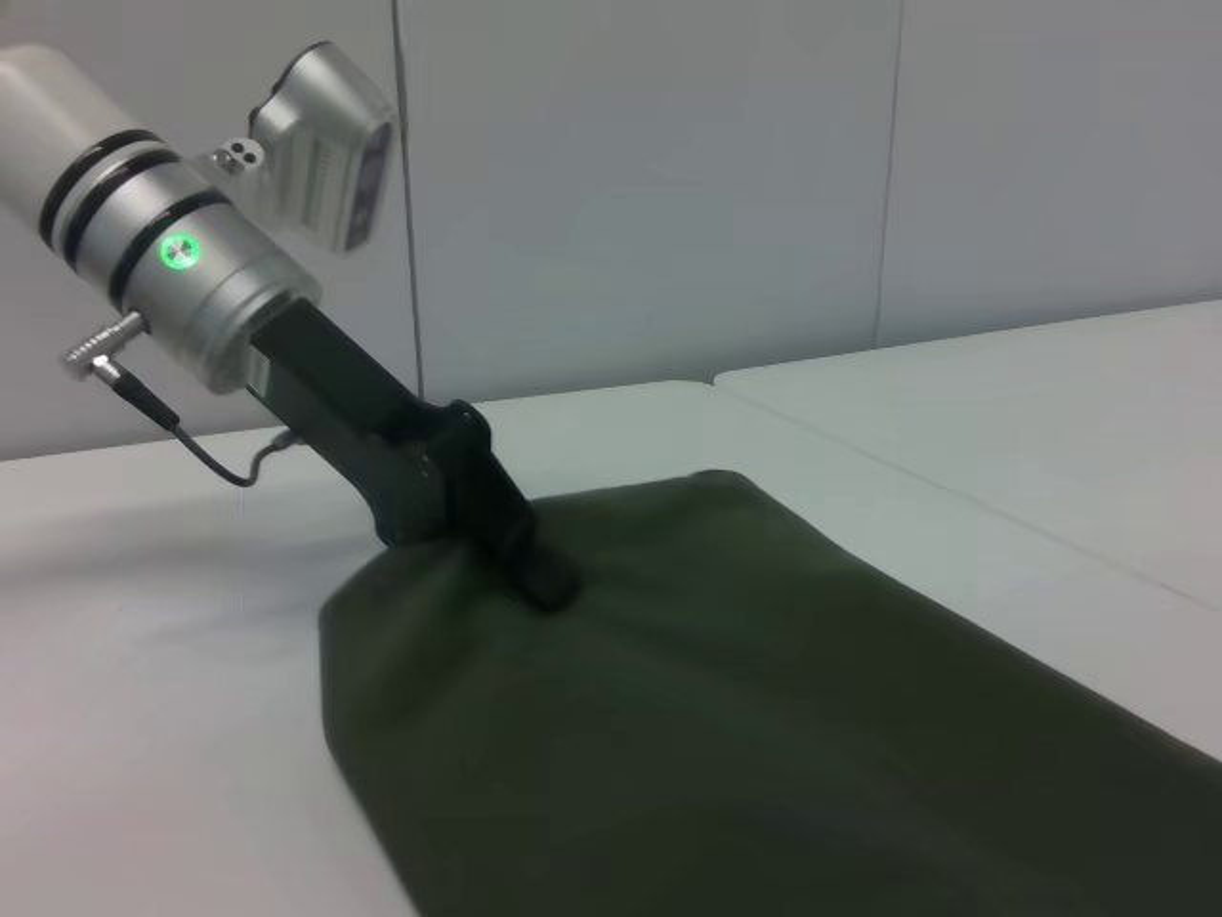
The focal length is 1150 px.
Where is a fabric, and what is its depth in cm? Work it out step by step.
Pixel: (753, 730)
Edge pixels: (325, 694), (1093, 694)
Size in the image = 1093 - 325 = 768 px
Physical size ≈ 27.5 cm
Depth = focal length * physical size / size in the image = 1150 * 27.5 / 768 = 41.2 cm
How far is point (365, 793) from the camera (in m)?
0.37
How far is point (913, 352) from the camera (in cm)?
92.9
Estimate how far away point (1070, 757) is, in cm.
37.9
